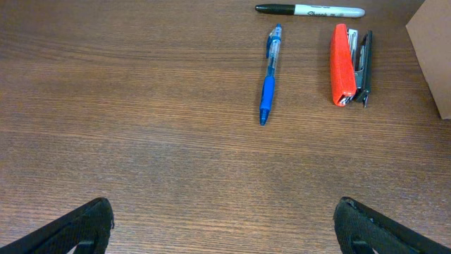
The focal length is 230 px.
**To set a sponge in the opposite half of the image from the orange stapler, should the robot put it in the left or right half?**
left

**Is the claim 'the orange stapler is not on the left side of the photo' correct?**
yes

